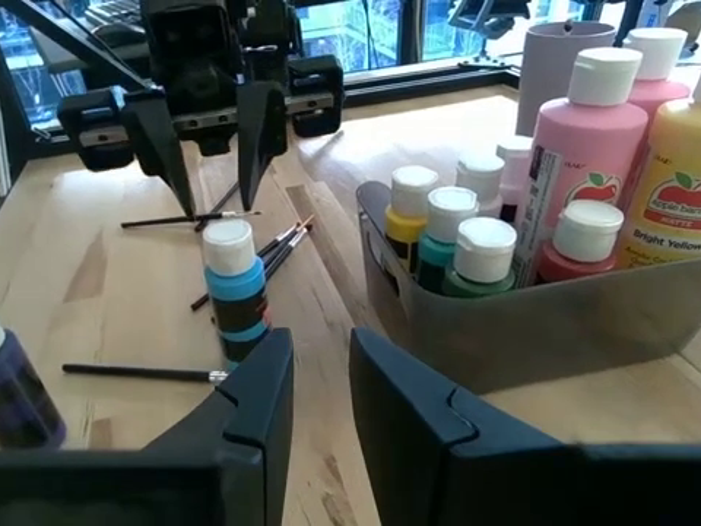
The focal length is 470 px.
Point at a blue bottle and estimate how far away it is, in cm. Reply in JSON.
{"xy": [235, 279], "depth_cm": 26.0}
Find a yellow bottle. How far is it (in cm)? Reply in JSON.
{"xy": [684, 212], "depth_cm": 23.9}
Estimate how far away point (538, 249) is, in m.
0.277
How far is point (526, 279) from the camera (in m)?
0.290
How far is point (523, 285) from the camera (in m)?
0.295
